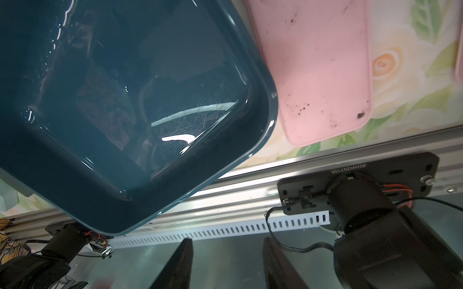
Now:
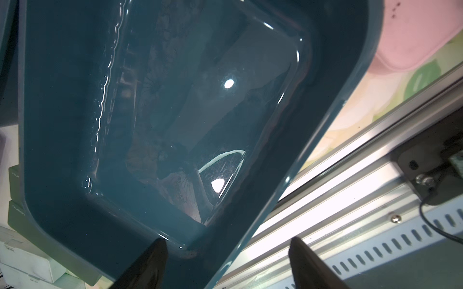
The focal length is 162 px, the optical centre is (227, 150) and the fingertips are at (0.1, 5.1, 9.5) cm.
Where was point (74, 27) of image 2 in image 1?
out of view
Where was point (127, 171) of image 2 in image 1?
[76, 108]
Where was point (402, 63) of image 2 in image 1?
[294, 141]
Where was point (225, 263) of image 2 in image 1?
[156, 213]
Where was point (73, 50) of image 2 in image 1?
out of view
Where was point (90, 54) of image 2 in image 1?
out of view
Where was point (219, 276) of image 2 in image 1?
[148, 220]
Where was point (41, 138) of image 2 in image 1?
out of view
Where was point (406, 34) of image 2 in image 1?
[301, 127]
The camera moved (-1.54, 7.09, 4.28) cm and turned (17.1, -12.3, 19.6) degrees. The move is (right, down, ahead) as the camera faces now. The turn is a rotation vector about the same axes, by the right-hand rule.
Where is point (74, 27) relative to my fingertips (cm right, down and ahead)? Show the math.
In image 1: out of view, so can't triangulate
Depth ≈ 15.6 cm
Right of the camera ≈ -14.7 cm
Down from the camera ≈ -11.0 cm
From the fingertips = (right, down, depth) - fingertips = (-14.7, -11.0, 15.6) - (0.1, 5.1, 9.5) = (-14.8, -16.1, 6.1) cm
Between the fingers? no
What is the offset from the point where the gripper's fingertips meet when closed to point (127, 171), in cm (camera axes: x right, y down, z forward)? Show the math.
In image 1: (76, 108)
Lens distortion: small, but non-square pixels can throw off triangulation
Depth ≈ 23.0 cm
Right of the camera ≈ -14.1 cm
Down from the camera ≈ 2.8 cm
From the fingertips = (right, down, depth) - fingertips = (-14.1, 2.8, 23.0) - (0.1, 5.1, 9.5) = (-14.2, -2.3, 13.5) cm
Between the fingers? no
